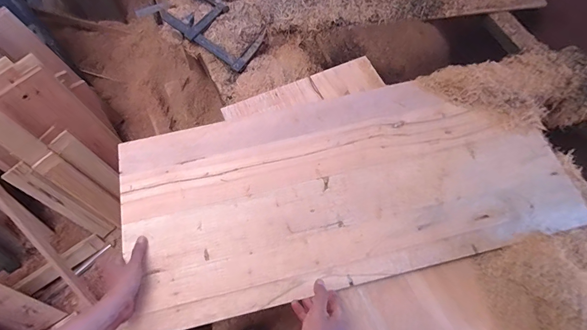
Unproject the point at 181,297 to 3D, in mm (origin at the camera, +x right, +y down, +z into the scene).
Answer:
(-209, 246, 624)

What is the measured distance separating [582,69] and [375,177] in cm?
78.2

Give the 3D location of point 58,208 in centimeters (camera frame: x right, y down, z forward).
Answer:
(-94.1, 17.2, 128.6)

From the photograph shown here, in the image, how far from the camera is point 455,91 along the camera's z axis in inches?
31.49

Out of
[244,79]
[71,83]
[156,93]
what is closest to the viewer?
[244,79]

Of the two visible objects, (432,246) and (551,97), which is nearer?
(432,246)

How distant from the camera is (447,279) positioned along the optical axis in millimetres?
679

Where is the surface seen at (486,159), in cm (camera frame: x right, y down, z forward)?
(41.5, -1.4, 74.8)

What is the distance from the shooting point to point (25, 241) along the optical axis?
1.417 m

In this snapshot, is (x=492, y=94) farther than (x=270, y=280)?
Yes

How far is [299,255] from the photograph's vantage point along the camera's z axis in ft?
2.156

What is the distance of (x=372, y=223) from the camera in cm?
68.0

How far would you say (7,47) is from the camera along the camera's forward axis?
1123mm

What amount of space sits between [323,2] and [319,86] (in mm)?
395

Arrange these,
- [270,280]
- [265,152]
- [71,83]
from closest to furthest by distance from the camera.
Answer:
[270,280] → [265,152] → [71,83]

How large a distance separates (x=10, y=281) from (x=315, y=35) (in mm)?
1642

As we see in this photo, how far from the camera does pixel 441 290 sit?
26.44 inches

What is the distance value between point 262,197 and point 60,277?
4.157 ft

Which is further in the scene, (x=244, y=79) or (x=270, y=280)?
(x=244, y=79)

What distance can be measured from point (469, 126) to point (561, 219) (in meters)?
0.250

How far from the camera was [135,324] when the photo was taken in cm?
61.0

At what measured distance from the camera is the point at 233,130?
0.754m

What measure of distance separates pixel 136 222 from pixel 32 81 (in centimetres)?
75.4
